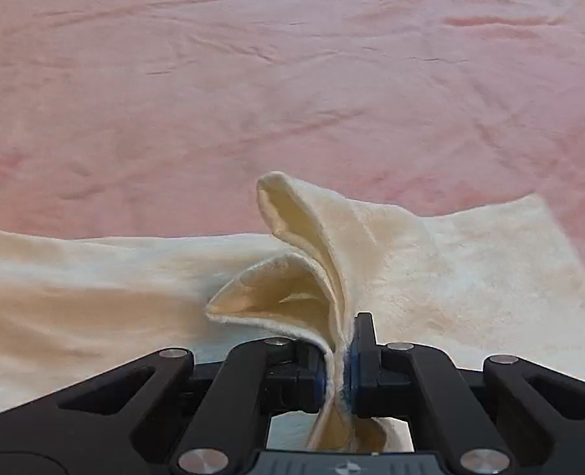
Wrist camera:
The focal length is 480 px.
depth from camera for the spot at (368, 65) Approx. 34.8 centimeters
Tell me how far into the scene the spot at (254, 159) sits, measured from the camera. Approx. 27.7 centimeters
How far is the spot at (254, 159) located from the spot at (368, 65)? Approx. 13.7 centimeters
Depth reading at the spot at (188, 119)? Approx. 29.2 centimeters
